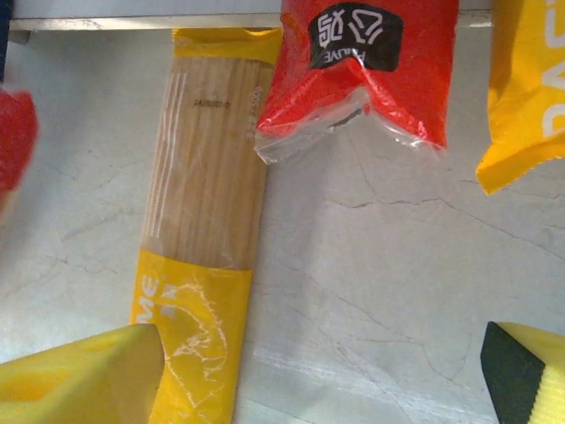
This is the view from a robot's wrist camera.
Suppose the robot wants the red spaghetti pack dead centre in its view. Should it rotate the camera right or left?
right
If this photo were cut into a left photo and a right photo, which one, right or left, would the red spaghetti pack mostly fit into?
right
